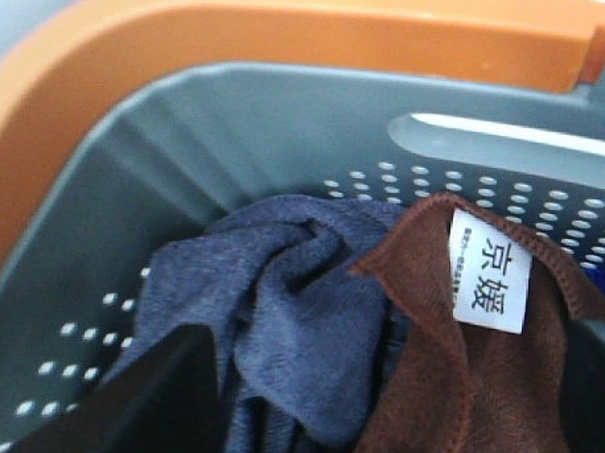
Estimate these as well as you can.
How big is the sideways gap from the hand to the perforated grey basket at pixel (271, 135), and which way? Answer in a sentence.
The TCP must translate sideways to align with the perforated grey basket at pixel (271, 135), by 3.2 centimeters left.

How big is the sideways gap from the hand to the plush brown towel at pixel (496, 419), and which way? Answer in a sentence.
The TCP must translate sideways to align with the plush brown towel at pixel (496, 419), by 3.4 centimeters right.

How deep is the plush brown towel at pixel (496, 419) relative to the fingertips, in the gripper's pointing direction? Answer in a sentence.
To be level with the plush brown towel at pixel (496, 419), the gripper must still advance 6.1 centimeters.

After going 5 centimeters forward, am I still short of the perforated grey basket at pixel (271, 135)? Reply YES or NO.
YES

